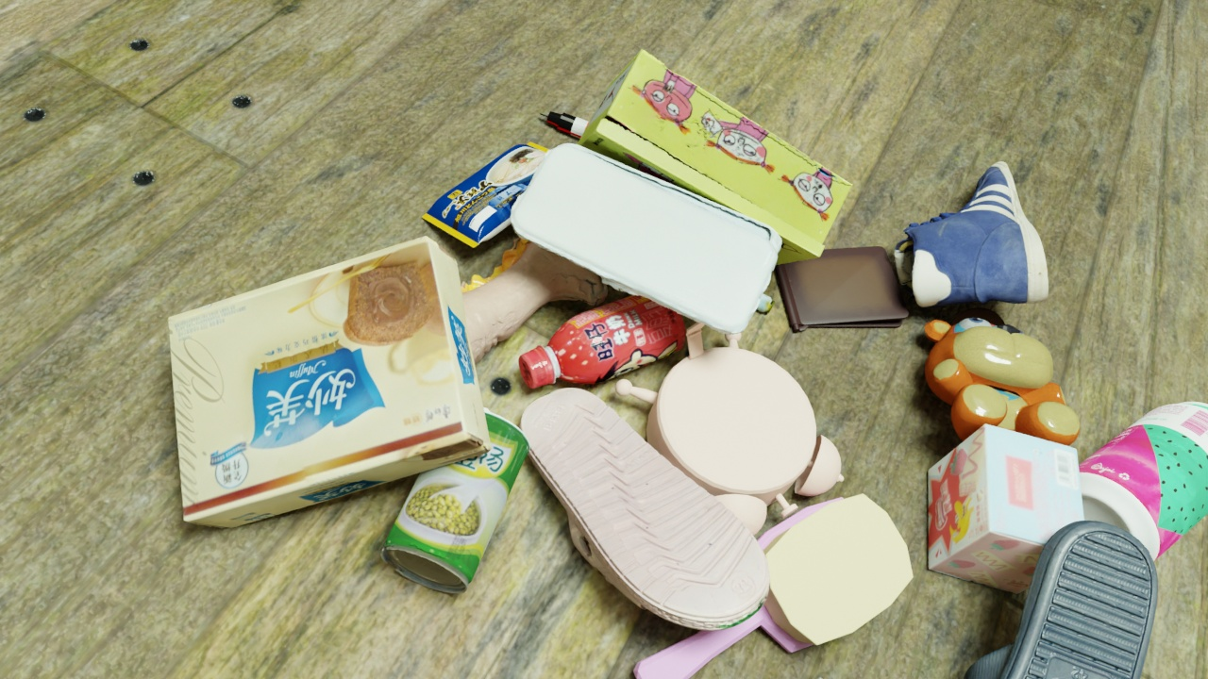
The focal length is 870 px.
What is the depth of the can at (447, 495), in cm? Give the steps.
Edge pixels: (500, 416), (416, 582)
True span ~ 13.5 cm
Apparent span = sqrt((500 - 416)**2 + (582 - 416)**2) = 186 px
Depth = focal length * true span / apparent span = 870 * 13.5 / 186 = 63.1 cm
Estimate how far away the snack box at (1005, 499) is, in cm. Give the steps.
Edge pixels: (1007, 429), (1008, 591)
True span ~ 12.8 cm
Apparent span = sqrt((1008 - 1007)**2 + (591 - 429)**2) = 162 px
Depth = focal length * true span / apparent span = 870 * 12.8 / 162 = 68.7 cm
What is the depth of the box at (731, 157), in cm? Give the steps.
Edge pixels: (604, 93), (830, 228)
True span ~ 23.3 cm
Apparent span = sqrt((830 - 604)**2 + (228 - 93)**2) = 263 px
Depth = focal length * true span / apparent span = 870 * 23.3 / 263 = 77.1 cm
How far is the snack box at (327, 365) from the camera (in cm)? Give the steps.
Edge pixels: (174, 424), (468, 337)
True span ~ 21.6 cm
Apparent span = sqrt((468 - 174)**2 + (424 - 337)**2) = 307 px
Depth = focal length * true span / apparent span = 870 * 21.6 / 307 = 61.2 cm
